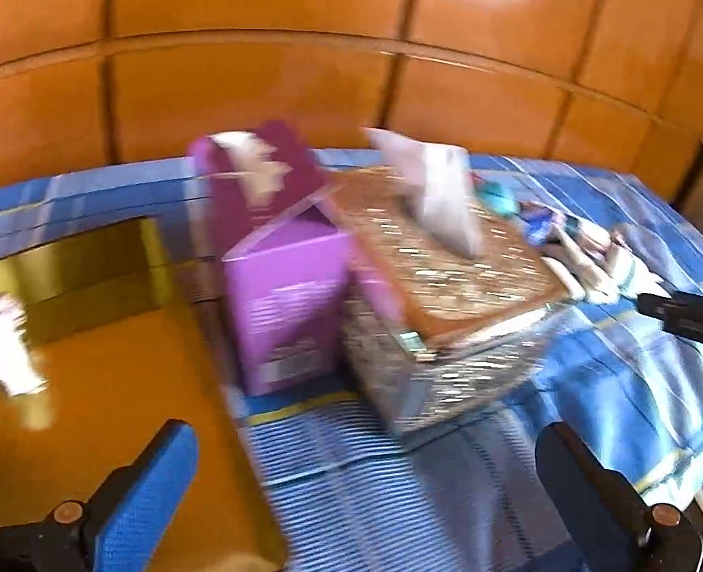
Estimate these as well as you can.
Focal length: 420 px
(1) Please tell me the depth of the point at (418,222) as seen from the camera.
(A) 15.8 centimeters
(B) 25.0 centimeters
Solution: (B) 25.0 centimeters
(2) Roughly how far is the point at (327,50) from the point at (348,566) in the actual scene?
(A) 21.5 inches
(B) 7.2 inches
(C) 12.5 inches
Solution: (A) 21.5 inches
